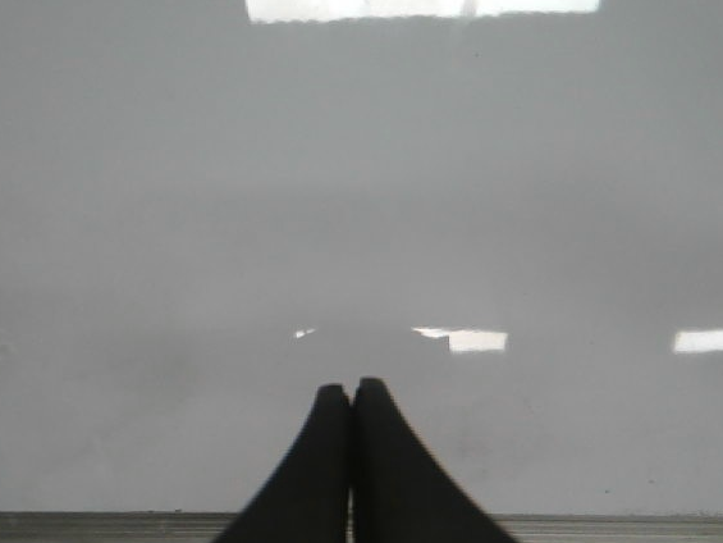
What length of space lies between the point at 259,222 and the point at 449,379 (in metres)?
0.123

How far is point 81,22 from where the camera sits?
1.014 ft

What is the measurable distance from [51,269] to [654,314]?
298mm

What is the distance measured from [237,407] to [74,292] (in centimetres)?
9.9

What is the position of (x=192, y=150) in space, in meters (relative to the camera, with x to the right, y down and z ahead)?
(-0.084, -0.060, 0.310)

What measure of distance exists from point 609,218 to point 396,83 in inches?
4.89

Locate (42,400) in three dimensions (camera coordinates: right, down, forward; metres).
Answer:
(-0.157, 0.063, 0.312)

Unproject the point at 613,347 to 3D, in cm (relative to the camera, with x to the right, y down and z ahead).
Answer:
(12.3, 3.7, 31.1)

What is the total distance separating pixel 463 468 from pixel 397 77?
0.641ft

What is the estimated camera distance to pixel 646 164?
310 mm

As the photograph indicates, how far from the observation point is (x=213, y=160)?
31.0 cm

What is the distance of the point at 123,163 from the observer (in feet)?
1.018

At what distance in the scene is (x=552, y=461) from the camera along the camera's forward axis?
0.311m

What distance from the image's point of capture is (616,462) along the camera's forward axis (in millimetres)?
311

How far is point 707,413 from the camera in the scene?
311 mm

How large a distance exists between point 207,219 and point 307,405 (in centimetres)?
10.5

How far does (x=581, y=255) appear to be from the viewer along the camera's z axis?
0.310m

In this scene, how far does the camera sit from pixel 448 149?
0.310m
